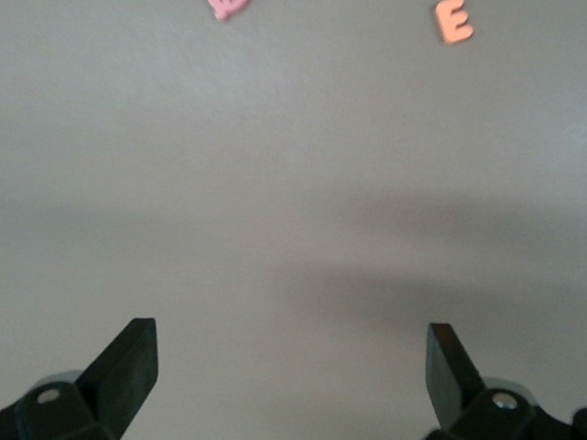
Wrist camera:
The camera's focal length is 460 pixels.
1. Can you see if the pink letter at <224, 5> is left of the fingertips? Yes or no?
Yes
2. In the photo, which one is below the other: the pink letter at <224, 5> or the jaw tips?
The jaw tips
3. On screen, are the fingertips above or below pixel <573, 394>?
Above
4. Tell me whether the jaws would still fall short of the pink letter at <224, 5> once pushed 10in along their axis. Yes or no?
No
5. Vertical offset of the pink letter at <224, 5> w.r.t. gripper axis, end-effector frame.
6.8in up
